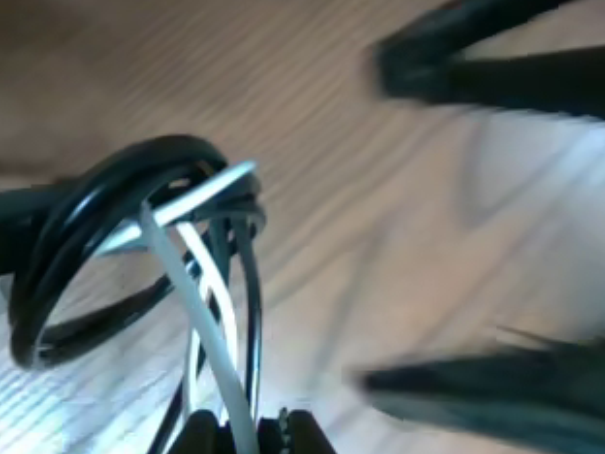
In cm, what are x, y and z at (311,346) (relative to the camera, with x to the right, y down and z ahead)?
(0.3, 5.2, 27.5)

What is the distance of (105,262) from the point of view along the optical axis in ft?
0.743

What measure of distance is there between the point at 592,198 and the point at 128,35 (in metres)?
0.284

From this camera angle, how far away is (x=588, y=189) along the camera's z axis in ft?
1.246

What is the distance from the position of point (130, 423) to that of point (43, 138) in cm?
10.9

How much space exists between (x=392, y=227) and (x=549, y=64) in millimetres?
153

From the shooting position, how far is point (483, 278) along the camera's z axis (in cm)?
33.3

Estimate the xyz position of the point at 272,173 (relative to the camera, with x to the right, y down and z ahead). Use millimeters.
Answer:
(-13, -22, 265)

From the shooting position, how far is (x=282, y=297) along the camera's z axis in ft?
0.878

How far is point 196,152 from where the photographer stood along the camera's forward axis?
0.120 meters

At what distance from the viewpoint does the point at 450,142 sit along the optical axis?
12.61 inches

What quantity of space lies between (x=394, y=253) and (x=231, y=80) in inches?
4.38

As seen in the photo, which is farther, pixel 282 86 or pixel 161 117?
pixel 282 86

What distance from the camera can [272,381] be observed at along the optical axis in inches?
10.43

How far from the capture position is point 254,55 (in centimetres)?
26.0

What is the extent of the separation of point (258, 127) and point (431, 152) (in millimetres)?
96

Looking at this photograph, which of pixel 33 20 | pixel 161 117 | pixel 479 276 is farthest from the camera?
pixel 479 276

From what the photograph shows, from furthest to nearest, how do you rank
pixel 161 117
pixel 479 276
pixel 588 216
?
pixel 588 216 → pixel 479 276 → pixel 161 117

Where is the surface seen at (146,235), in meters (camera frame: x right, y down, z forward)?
(-0.029, 0.002, 0.114)

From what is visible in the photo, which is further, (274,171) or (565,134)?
(565,134)

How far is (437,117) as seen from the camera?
1.035 feet

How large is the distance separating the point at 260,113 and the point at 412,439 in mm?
170

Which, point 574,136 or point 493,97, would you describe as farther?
point 574,136
